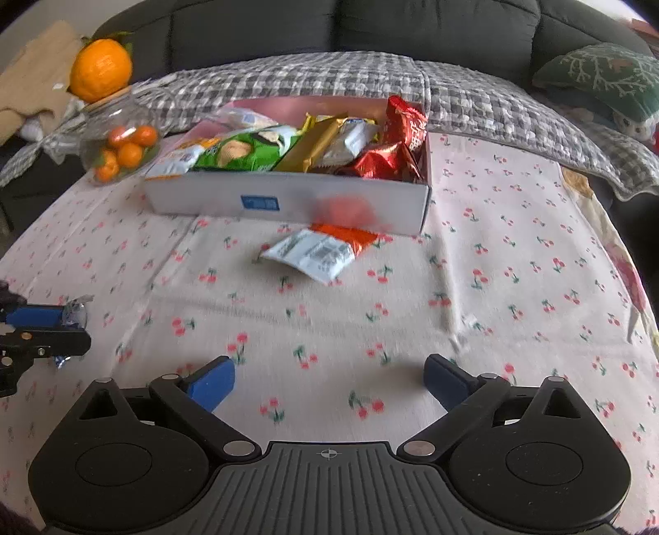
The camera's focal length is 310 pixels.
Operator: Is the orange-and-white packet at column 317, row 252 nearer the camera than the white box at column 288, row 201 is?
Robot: yes
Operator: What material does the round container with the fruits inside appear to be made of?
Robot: It appears to be made of clear glass or transparent plastic.
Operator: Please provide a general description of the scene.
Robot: A table covered with a cherry-patterned cloth stands in front of a dark sofa draped with a checkered cover. On the table are an open box of wrapped snacks, a packet lying outside it, and a transparent container holding orange fruits. Black gripper parts are visible along the bottom of the view, and another dark mechanical device appears at the left edge.
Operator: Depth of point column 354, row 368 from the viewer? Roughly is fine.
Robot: 151 millimeters
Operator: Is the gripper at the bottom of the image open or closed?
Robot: The gripper is open, with its two fingers spread apart.
